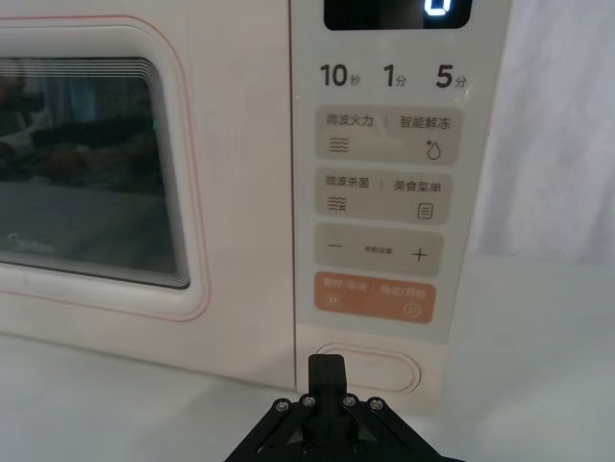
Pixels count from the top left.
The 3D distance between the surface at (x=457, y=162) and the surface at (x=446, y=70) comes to 35 millimeters.
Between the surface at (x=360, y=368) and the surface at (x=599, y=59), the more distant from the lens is the surface at (x=599, y=59).
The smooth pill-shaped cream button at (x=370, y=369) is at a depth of 207 millimeters.
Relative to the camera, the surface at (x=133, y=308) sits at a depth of 233 millimeters.
